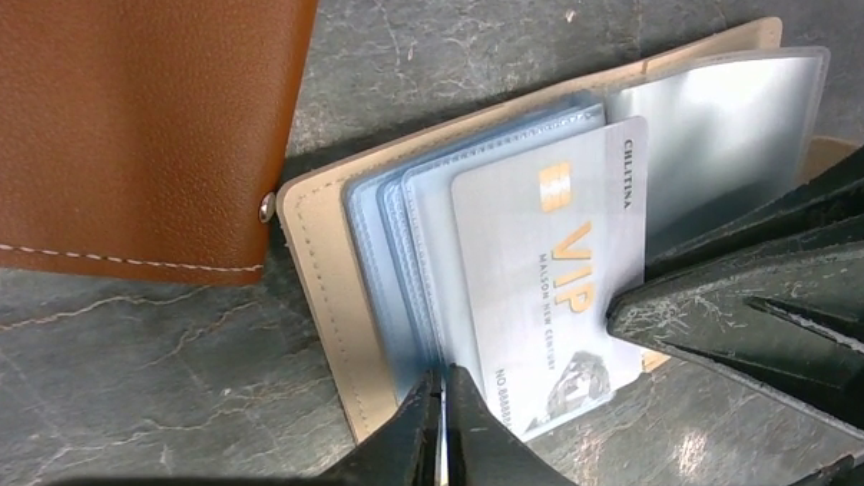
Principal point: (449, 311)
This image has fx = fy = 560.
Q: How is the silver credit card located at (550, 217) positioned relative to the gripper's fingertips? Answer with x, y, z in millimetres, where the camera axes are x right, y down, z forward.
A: (27, -43, -10)
